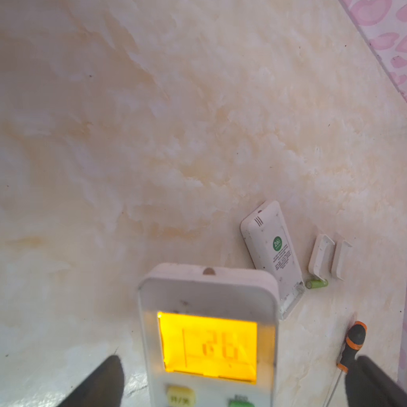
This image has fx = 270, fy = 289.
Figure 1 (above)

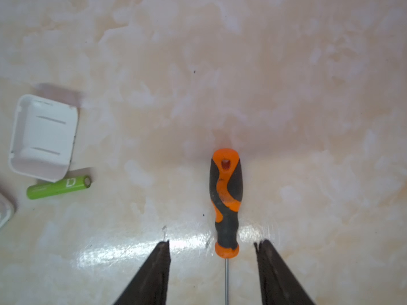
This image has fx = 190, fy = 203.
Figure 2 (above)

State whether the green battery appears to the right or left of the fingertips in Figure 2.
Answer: Left.
